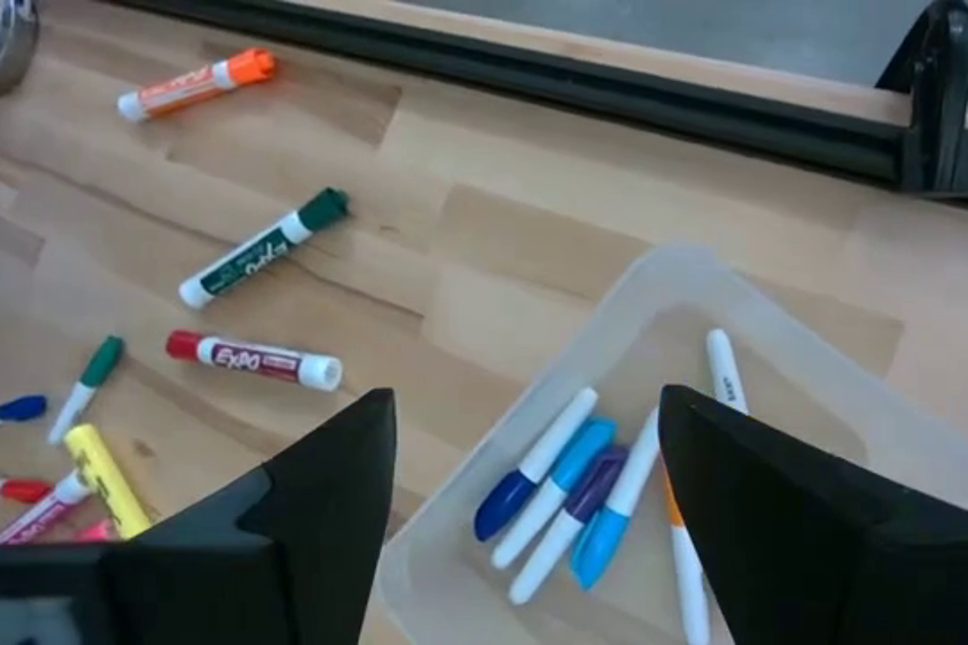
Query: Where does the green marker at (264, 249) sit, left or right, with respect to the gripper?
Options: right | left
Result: left
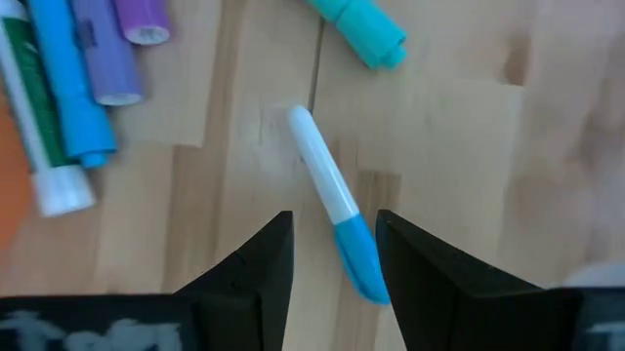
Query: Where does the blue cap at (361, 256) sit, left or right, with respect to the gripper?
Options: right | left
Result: right
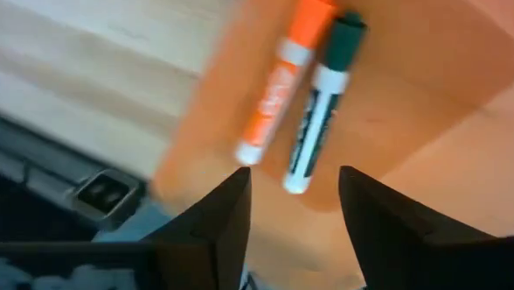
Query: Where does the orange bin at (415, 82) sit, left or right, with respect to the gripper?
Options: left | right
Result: right
